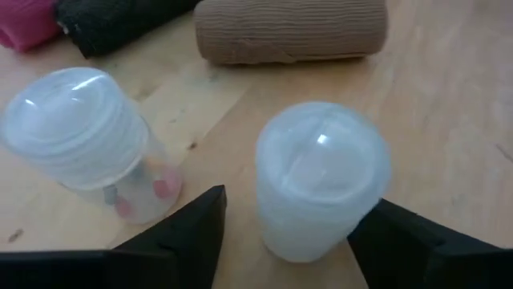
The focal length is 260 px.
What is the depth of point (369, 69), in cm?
16.6
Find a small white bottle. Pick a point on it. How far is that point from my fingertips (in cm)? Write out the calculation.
Where the fingertips would meet: at (282, 192), depth ~ 11.0 cm
Small white bottle: at (74, 127), depth ~ 7.2 cm
Forward = object depth - fingertip depth = 7.2 - 11.0 = -3.8 cm
Right of the fingertips ~ -6.2 cm
Down from the fingertips ~ -2.5 cm
Straight-line distance = sqrt(forward**2 + right**2 + down**2) = sqrt((-3.8)**2 + (-6.2)**2 + (-2.5)**2) = 7.7 cm
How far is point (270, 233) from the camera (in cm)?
9.0
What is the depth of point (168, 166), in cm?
11.7
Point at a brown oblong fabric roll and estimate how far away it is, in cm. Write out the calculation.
Pixel: (252, 31)
Opposite edges: (196, 31), (385, 31)
Span in the image = 385 - 196 = 189 px
Real span ~ 10.6 cm
Depth = focal length * real span / span in the image = 260 * 10.6 / 189 = 14.6 cm
